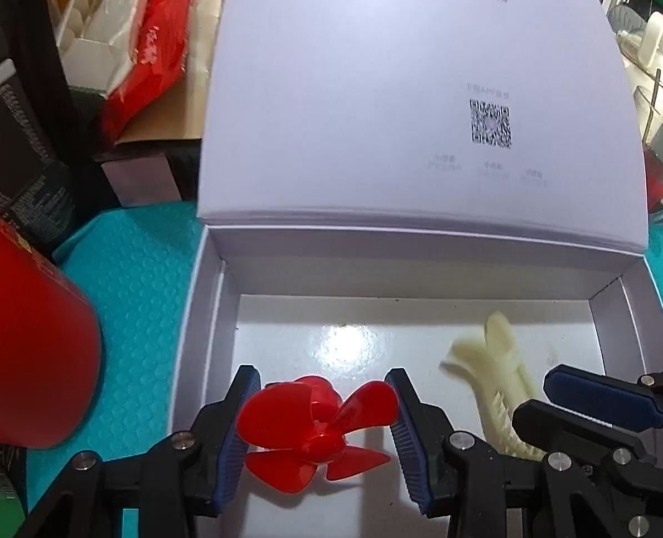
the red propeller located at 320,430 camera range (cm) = 9.1
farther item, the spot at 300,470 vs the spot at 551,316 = spot at 551,316
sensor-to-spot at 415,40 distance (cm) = 11.5
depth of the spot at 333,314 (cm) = 16.2
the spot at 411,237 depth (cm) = 12.5
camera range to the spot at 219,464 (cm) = 6.9
